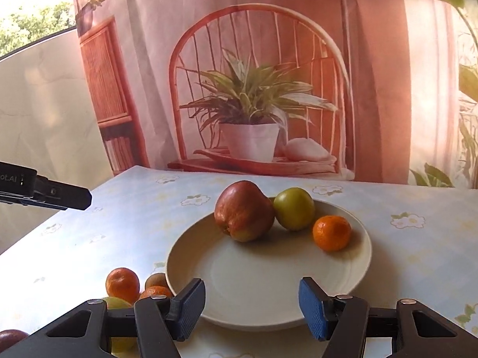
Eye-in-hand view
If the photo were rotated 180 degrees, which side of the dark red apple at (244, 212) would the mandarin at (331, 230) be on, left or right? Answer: left
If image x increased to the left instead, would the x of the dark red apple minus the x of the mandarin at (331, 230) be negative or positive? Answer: positive
